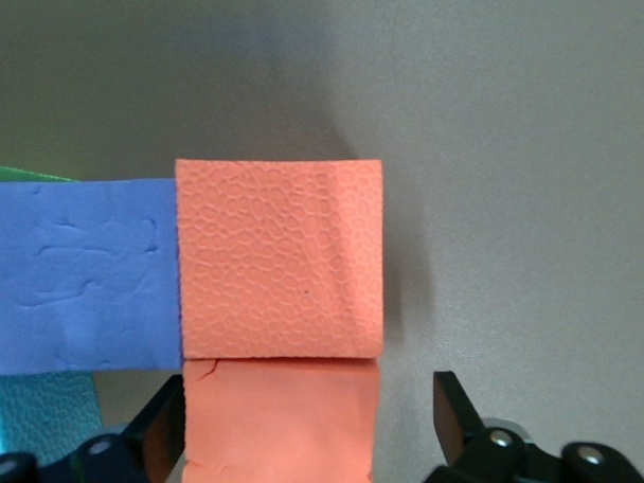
How far must the end effector travel sideways and vertically to aim directly at the orange foam cube? Roughly is fine.
=> Left by 8 mm and up by 56 mm
How far into the scene is the orange foam cube, counting from the camera? Roughly is fine.
=> 119 mm
